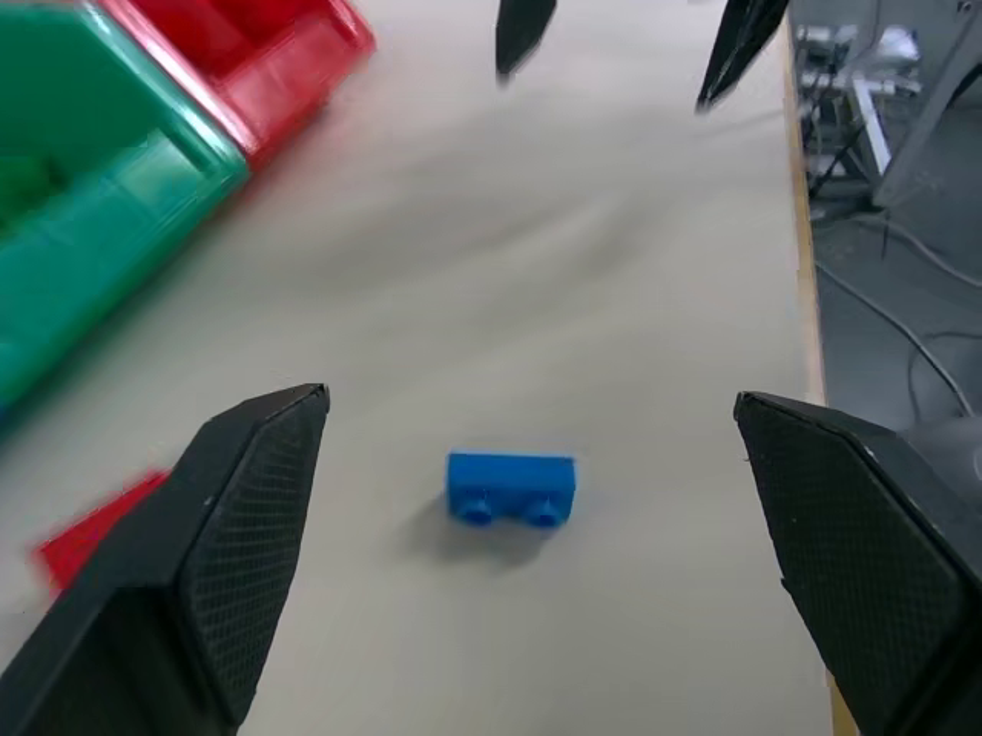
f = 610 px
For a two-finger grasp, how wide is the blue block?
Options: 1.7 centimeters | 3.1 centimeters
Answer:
1.7 centimeters
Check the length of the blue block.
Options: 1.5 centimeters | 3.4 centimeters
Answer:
3.4 centimeters
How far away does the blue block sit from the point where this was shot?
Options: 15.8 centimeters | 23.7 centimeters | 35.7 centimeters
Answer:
15.8 centimeters
